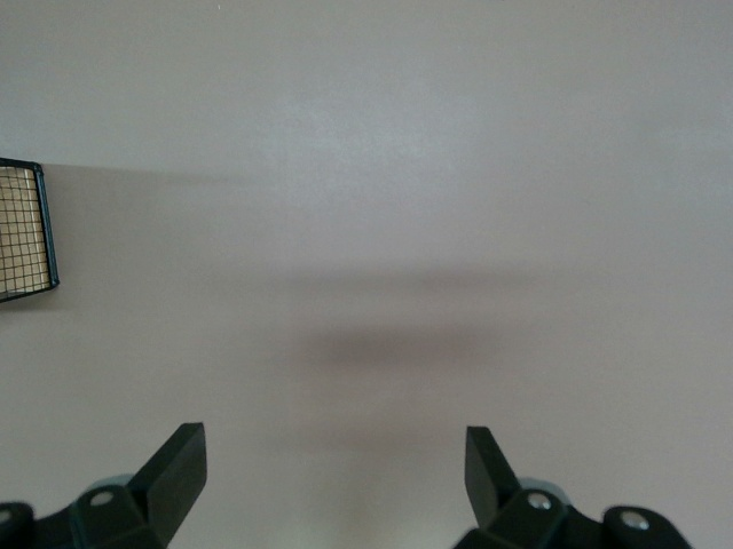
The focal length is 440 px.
| the point at (300, 345) depth | 57.5cm |
| the point at (503, 213) depth | 54.3cm |
| the point at (651, 276) depth | 55.4cm |
| the point at (172, 93) depth | 52.5cm |
| the point at (151, 343) depth | 57.7cm |
| the point at (512, 415) depth | 58.8cm |
